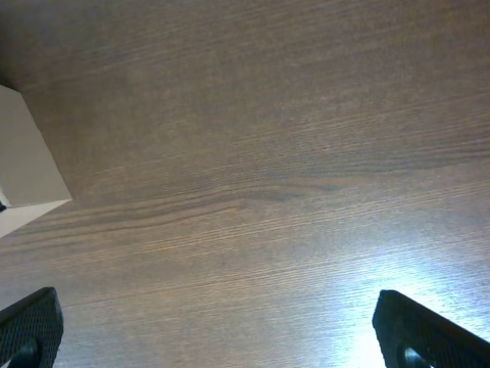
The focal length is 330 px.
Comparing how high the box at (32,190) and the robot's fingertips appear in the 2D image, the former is higher.
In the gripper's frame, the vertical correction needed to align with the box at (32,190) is 6.4 cm down.
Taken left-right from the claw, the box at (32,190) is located 17.9 cm left.
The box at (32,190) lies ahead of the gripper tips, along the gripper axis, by 20.6 cm.
